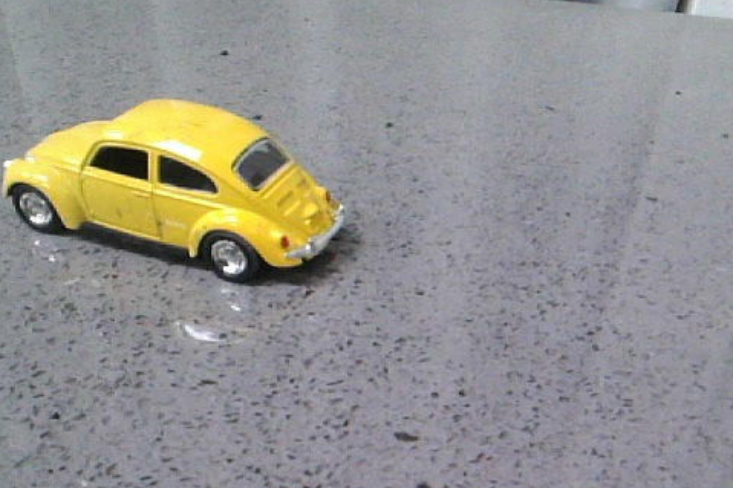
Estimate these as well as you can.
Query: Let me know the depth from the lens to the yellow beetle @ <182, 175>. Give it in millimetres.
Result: The yellow beetle @ <182, 175> sits about 230 millimetres away.
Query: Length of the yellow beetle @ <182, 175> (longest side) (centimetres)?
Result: 10.2 centimetres or so.
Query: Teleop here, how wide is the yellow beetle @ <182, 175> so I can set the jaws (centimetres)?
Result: About 4.7 centimetres across.
